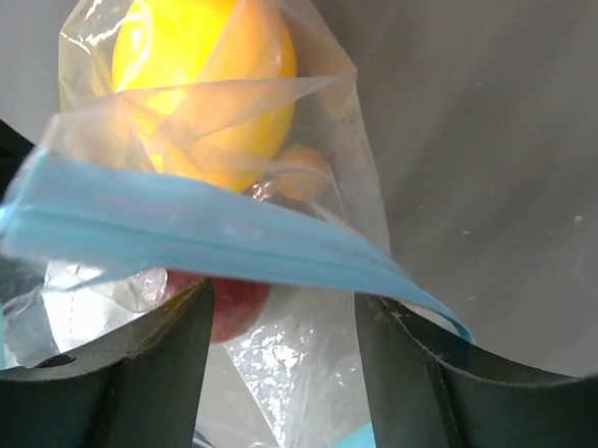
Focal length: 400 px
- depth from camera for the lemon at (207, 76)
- 139mm.
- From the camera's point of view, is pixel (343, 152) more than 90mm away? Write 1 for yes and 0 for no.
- 1
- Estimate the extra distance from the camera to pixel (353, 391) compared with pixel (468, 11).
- 67mm.
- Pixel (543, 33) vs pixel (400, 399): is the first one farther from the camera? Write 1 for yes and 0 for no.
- 1
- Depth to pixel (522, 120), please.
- 131mm.
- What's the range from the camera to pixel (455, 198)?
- 148mm.
